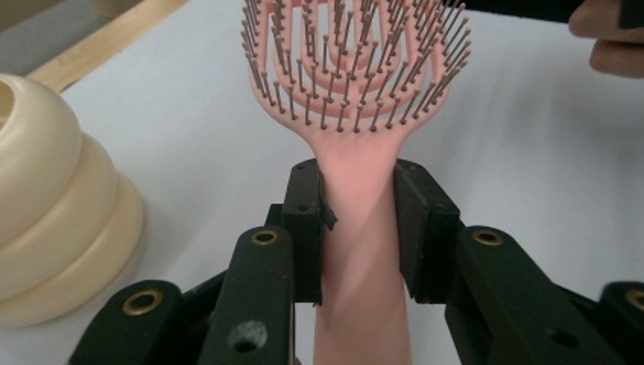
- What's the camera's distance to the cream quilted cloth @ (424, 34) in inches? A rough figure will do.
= can't see any cream quilted cloth
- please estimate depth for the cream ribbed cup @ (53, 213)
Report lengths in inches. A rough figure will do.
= 6
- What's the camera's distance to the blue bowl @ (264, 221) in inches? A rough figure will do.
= not in view
